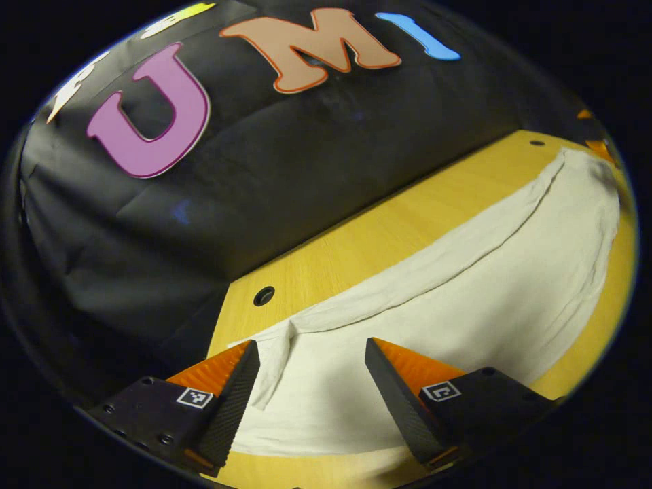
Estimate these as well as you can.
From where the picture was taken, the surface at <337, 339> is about 0.241 m away.
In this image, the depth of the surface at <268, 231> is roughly 0.514 m.
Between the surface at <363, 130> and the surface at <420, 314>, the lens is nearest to the surface at <420, 314>.
